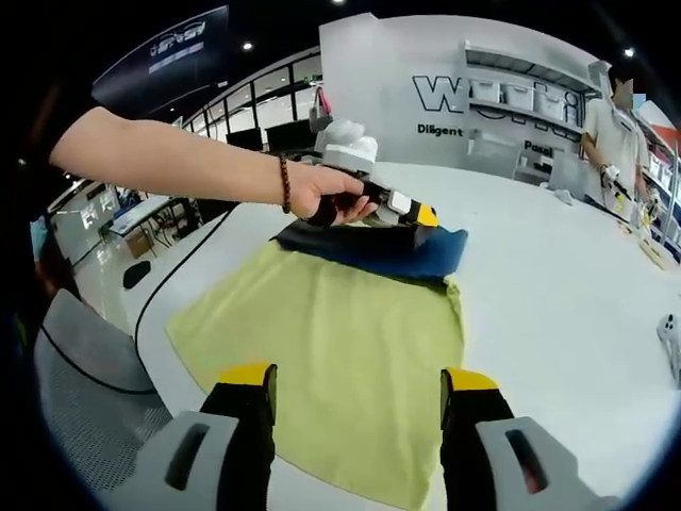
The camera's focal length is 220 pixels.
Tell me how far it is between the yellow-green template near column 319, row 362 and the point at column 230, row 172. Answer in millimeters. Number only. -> 203
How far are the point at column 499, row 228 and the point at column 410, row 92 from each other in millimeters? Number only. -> 2478
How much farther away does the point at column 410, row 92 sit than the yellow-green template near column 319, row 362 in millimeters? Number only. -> 1730
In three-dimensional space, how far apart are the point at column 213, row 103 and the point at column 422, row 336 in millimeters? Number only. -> 6163
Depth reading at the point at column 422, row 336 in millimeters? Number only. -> 212
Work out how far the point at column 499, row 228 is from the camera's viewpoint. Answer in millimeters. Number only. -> 394
